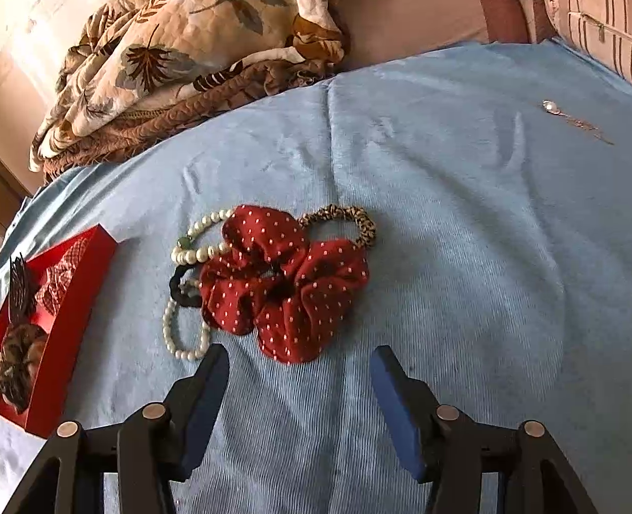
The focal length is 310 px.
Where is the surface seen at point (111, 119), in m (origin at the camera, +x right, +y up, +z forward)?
(-0.371, 0.259, 0.437)

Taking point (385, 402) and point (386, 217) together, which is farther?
point (386, 217)

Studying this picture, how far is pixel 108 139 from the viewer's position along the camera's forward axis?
490mm

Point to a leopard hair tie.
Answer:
(355, 219)

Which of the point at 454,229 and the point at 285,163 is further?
the point at 285,163

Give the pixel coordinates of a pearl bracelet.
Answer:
(183, 330)

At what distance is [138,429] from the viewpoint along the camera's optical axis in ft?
0.199

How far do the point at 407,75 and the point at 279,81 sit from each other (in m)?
0.199

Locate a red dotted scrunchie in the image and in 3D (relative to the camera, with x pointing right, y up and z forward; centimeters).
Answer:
(284, 285), at (-1.7, -1.5, 16.7)

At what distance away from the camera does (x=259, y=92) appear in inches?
17.48

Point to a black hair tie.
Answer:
[181,290]

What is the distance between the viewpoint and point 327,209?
8.79 inches

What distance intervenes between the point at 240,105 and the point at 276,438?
480mm

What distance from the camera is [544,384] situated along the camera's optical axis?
11.1cm

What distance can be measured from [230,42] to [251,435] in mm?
483

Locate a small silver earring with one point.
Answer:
(557, 110)

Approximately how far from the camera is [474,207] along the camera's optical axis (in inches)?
7.44

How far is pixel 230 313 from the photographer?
0.536 feet

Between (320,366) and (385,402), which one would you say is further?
(320,366)

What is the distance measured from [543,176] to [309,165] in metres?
0.201

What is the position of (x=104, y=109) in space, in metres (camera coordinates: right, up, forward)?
(-0.371, 0.270, 0.410)

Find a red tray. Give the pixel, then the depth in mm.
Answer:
[67, 305], 221 mm

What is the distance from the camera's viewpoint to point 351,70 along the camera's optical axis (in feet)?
1.414
